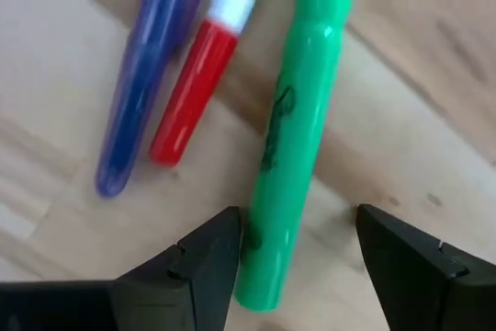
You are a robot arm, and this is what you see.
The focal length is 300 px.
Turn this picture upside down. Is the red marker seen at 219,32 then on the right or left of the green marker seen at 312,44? right
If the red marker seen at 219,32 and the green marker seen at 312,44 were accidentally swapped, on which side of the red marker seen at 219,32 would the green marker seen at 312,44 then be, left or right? left
